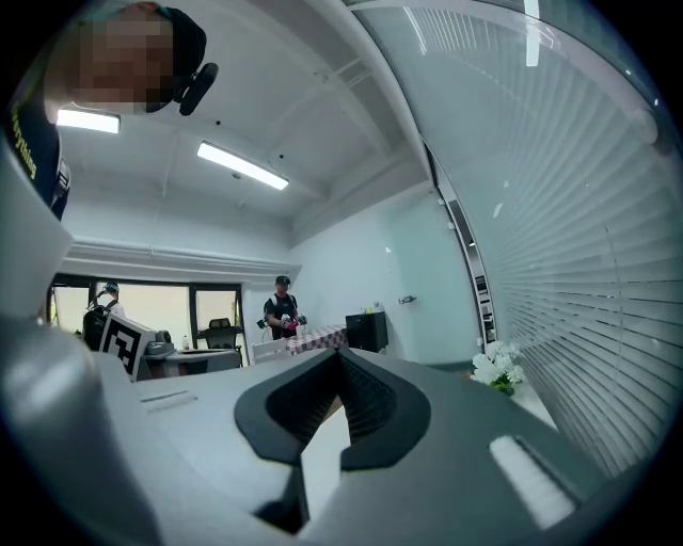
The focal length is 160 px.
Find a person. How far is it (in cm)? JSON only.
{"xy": [280, 309], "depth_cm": 217.7}
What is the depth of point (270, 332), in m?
2.968
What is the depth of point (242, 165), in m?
1.582
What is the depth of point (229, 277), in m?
2.615
